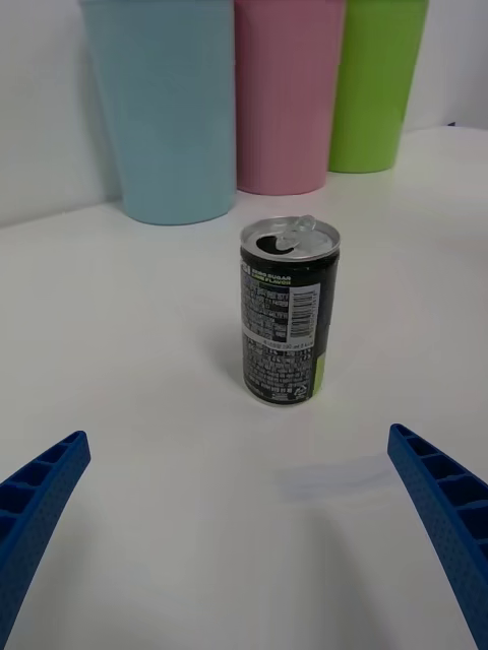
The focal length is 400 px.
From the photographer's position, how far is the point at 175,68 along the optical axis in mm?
392

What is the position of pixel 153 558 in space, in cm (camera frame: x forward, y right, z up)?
(17.7, -4.0, -10.3)

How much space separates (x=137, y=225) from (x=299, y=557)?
424 millimetres

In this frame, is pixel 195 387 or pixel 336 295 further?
pixel 336 295

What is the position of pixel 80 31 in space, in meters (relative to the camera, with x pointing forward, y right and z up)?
(0.454, -0.185, 0.339)

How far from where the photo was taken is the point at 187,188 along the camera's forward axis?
1.535 ft

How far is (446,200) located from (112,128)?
1.425 ft

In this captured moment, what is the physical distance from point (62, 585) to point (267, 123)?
51.9 centimetres

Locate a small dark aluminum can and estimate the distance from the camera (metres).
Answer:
(287,315), 0.207 metres

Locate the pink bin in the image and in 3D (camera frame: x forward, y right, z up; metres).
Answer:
(287, 91), at (0.489, 0.055, 0.290)

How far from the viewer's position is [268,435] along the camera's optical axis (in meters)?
0.231

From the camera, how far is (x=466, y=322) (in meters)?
0.310

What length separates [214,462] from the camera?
0.217 metres

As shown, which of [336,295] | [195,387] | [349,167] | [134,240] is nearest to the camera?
[195,387]

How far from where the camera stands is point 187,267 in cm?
40.5

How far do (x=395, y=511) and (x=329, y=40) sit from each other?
51.3 cm

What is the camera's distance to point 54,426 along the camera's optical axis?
0.245m

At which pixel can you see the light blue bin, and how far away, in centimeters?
(168, 103), 41.0 centimeters

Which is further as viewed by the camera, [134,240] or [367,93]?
[367,93]

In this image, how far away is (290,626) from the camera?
0.153 metres
